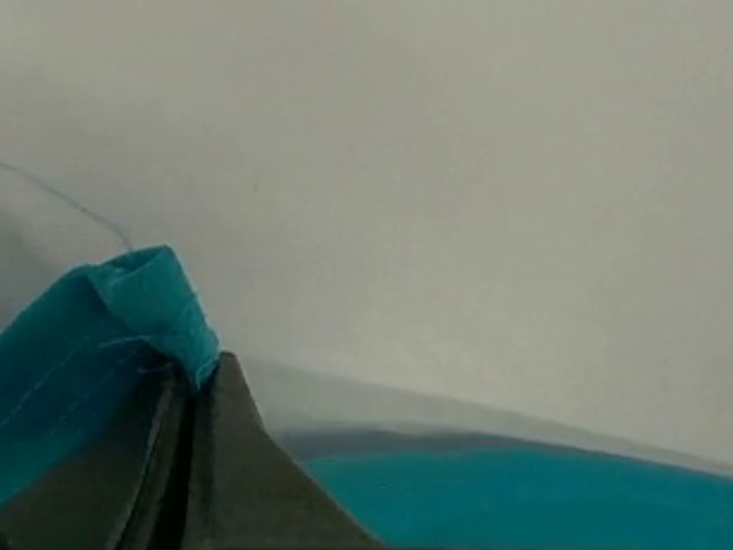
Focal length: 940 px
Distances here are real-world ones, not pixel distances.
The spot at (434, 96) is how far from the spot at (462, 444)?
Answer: Straight line: 8.4 centimeters.
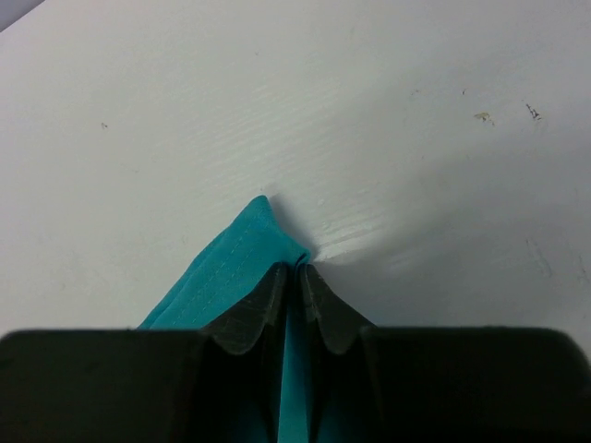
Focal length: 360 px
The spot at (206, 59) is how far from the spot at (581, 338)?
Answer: Straight line: 18.7 centimeters.
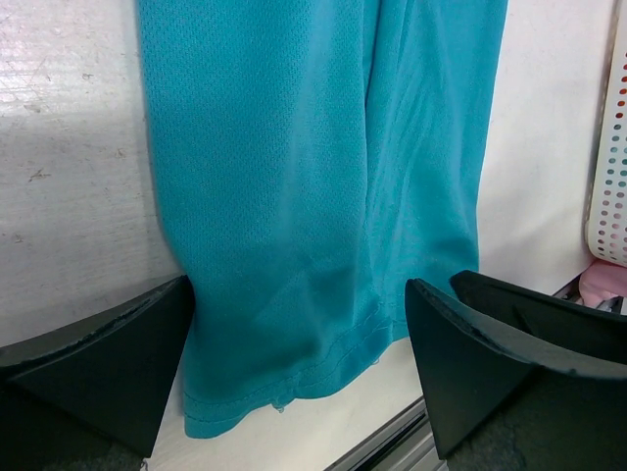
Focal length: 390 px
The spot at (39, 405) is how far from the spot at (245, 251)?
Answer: Straight line: 8.7 centimeters.
